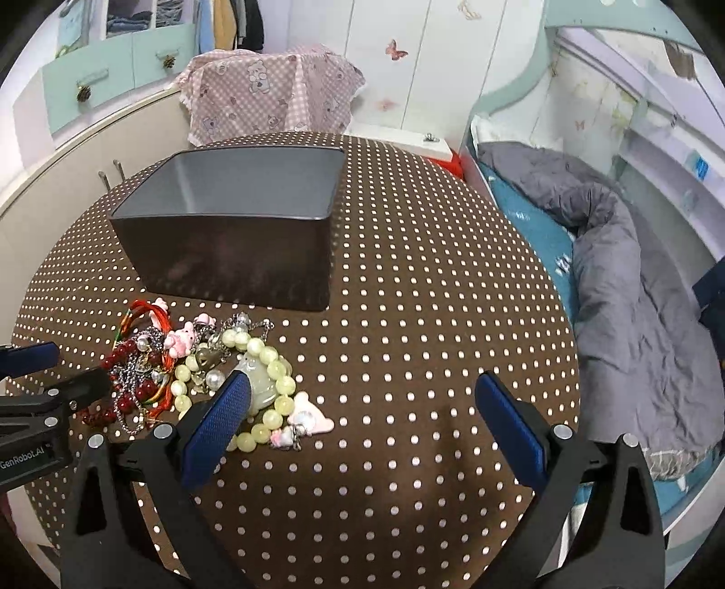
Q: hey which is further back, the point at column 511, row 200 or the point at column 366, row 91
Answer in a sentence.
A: Of the point at column 511, row 200 and the point at column 366, row 91, the one sitting further away is the point at column 366, row 91.
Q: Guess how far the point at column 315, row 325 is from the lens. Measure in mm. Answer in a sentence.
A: In camera coordinates, the point at column 315, row 325 has a depth of 166 mm.
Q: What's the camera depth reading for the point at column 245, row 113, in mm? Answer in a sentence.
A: The depth at the point at column 245, row 113 is 801 mm.
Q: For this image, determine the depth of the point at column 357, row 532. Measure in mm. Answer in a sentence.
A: Looking through the camera, the point at column 357, row 532 is about 94 mm away.
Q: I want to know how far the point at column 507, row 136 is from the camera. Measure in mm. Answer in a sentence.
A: The z-distance from the camera to the point at column 507, row 136 is 1244 mm.
